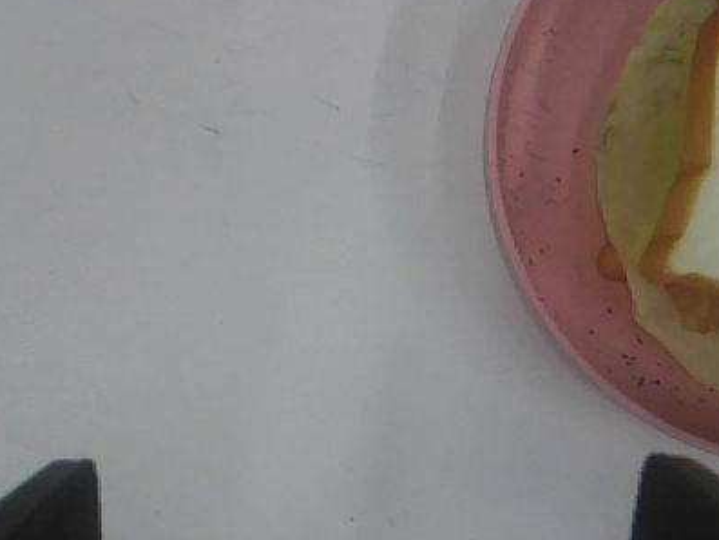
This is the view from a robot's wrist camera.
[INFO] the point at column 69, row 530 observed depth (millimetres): 105
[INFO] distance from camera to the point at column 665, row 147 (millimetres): 305
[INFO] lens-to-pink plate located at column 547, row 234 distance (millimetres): 321
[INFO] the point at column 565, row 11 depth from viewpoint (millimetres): 327
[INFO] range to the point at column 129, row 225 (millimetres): 316
